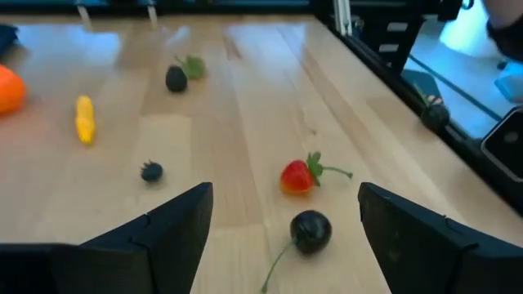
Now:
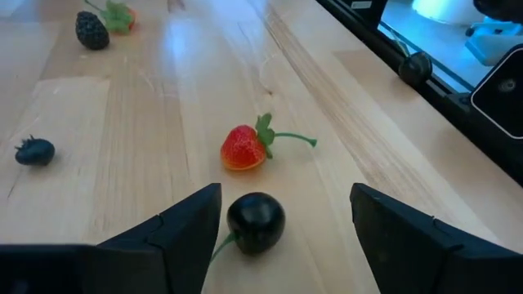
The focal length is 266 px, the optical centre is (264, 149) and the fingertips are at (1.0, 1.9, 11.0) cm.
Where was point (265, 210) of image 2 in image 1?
[317, 223]
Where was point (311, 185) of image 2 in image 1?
[350, 208]
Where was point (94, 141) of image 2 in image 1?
[186, 165]
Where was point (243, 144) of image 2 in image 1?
[298, 174]
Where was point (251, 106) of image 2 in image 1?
[299, 144]
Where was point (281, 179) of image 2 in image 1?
[327, 202]
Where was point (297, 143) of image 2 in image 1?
[338, 175]
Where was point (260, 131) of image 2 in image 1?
[310, 165]
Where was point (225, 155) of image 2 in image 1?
[284, 182]
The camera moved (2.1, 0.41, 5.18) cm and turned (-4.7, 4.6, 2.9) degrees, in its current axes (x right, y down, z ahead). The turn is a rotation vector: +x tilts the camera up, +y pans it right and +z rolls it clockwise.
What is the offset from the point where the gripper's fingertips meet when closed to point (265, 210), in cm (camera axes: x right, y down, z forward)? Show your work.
Match in image 1: (317, 223)
Lens distortion: small
Corrected for the turn = (317, 223) rotated by (4.7, -4.6, -2.9) degrees = (297, 197)
Parallax in x = 297 - 265 = 32 px
Pixels from centre = 297 - 264 = 33 px
Depth = (focal length * move right - pixels from centre * move ahead) / parallax = (266 * 2.1 - 33 * 5.18) / 32 = (558.6 - 170.94) / 32 = 387.66 / 32 = 12.1 cm
Right of the camera = (x - centre x) * depth / focal length = (265 - 264) * 12.1 / 266 = 0.0 cm
Down from the camera = (y - centre y) * depth / focal length = (210 - 149) * 12.1 / 266 = 2.8 cm
From the fingertips = (right, down, depth) - fingertips = (0.0, 2.8, 12.1) - (1.0, 1.9, 11.0) = (-1.0, 0.9, 1.1) cm
Would closing now pinch that exact spot? maybe
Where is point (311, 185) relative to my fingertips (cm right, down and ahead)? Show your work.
Match in image 1: (350, 208)
Lens distortion: small, but there's too little parallax to triangulate reliably
Depth: about 14.4 cm
Right of the camera = (x - centre x) * depth / focal length = (311 - 264) * 14.4 / 266 = 2.5 cm
Down from the camera = (y - centre y) * depth / focal length = (185 - 149) * 14.4 / 266 = 1.9 cm
From the fingertips = (right, down, depth) - fingertips = (2.5, 1.9, 14.4) - (1.0, 1.9, 11.0) = (1.5, 0.0, 3.4) cm
Would closing now pinch that exact spot? no
